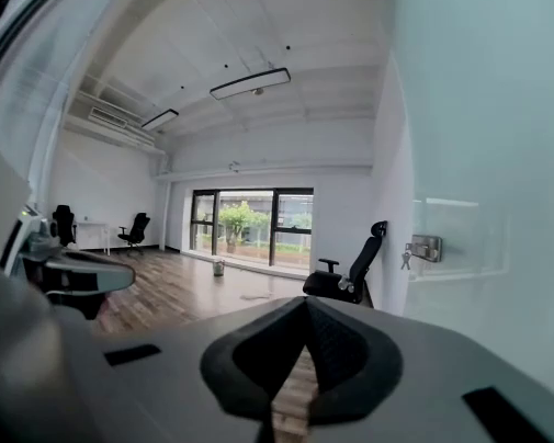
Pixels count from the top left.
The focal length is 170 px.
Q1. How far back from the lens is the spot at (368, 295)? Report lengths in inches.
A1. 85.9

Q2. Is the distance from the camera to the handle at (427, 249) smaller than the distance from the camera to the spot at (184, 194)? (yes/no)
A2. Yes

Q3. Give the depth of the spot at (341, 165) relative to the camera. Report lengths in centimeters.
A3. 254.5

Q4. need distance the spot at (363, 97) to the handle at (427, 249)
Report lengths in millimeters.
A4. 3126

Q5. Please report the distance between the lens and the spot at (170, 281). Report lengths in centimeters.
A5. 259.6

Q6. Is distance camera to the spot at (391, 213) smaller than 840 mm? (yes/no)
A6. No

